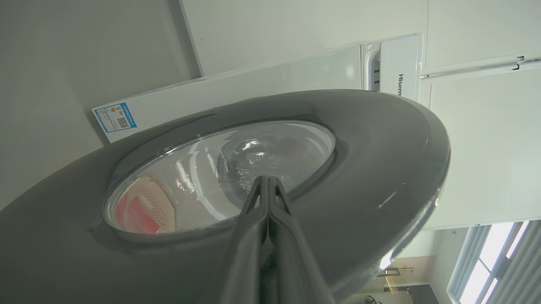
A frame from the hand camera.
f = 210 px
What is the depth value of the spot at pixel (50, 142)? 47.5 cm
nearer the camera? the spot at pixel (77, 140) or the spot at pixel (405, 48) the spot at pixel (405, 48)
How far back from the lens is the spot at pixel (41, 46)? 49.0 cm
